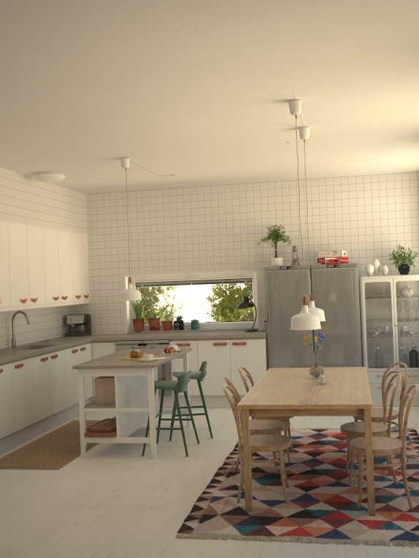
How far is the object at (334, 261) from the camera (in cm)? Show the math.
Endpoints: (317, 261), (348, 260)
Real size ≈ 39.4 cm
Size in the image = √((348 − 317)² + (261 − 260)²) = 31 px
Focal length ≈ 650 px
Distance from the camera = focal length × real size / size in the image = 650 × 39.4 / 31 = 826.1 cm
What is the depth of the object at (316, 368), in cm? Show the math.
Endpoints: (318, 331), (319, 378)
Real size ≈ 39.4 cm
Size in the image = √((319 − 318)² + (378 − 331)²) = 47 px
Distance from the camera = focal length × real size / size in the image = 650 × 39.4 / 47 = 544.9 cm
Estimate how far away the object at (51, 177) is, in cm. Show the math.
Endpoints: (33, 176), (65, 178)
Real size ≈ 36.2 cm
Size in the image = √((65 − 33)² + (178 − 176)²) = 32 px
Distance from the camera = focal length × real size / size in the image = 650 × 36.2 / 32 = 735.3 cm
